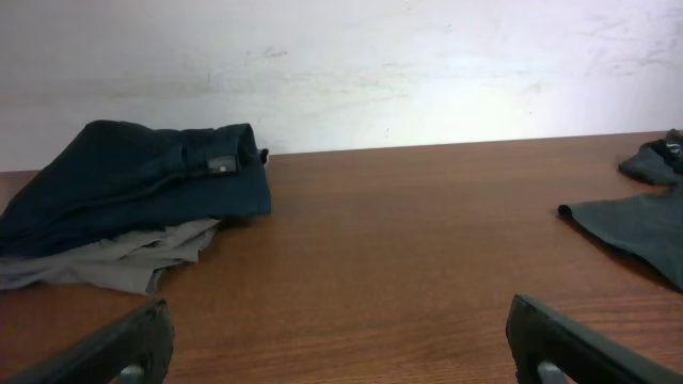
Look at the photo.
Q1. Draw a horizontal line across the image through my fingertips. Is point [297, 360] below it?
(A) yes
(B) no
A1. A

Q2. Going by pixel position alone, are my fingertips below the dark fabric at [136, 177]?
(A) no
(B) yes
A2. B

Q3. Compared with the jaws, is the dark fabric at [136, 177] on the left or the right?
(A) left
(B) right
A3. A

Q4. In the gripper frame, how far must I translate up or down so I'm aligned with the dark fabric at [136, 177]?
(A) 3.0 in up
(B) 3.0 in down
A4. B

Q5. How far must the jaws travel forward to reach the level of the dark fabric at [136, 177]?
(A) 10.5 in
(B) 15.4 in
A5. A

